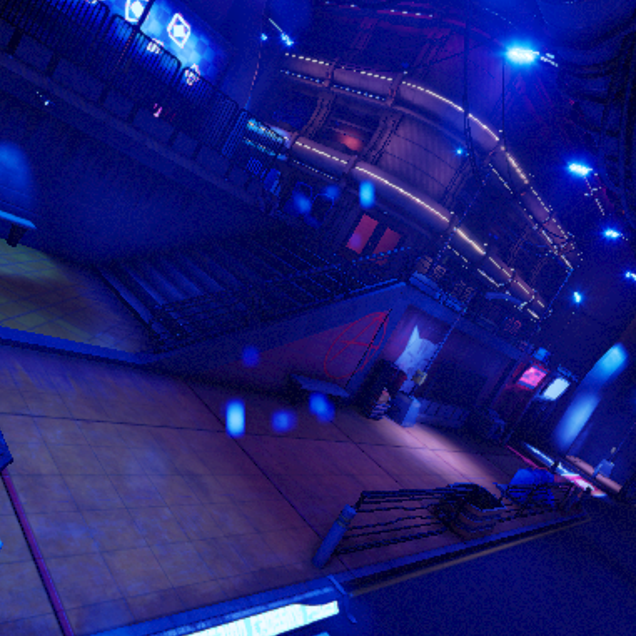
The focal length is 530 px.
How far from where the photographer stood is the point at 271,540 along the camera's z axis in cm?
874

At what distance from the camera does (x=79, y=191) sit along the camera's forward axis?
51.3 ft

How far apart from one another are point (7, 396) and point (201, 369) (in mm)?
5329

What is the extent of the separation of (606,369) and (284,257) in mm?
26617

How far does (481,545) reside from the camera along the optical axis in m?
13.7

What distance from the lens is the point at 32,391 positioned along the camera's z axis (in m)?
8.87

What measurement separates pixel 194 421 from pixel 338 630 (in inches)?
192

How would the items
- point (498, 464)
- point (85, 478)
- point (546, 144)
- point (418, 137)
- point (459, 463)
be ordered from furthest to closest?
1. point (546, 144)
2. point (418, 137)
3. point (498, 464)
4. point (459, 463)
5. point (85, 478)

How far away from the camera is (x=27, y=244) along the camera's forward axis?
1542 centimetres

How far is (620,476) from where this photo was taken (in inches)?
1531

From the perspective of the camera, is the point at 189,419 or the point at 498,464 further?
the point at 498,464

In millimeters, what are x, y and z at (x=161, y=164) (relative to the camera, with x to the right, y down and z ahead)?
(-5050, -4966, 16822)

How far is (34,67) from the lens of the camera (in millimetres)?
13416

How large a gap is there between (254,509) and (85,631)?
4.00 m

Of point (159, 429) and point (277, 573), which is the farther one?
point (159, 429)

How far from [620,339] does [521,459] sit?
48.7 ft

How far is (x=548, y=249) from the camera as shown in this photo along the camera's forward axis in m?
38.6

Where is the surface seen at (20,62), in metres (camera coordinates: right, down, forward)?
(-7.57, -6.52, 13.14)

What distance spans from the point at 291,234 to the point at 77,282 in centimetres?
885

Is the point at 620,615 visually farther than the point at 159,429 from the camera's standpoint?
Yes

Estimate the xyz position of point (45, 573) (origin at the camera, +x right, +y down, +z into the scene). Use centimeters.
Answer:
(-292, 272, 584)

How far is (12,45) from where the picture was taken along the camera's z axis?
1295cm

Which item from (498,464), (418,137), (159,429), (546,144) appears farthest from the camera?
(546,144)
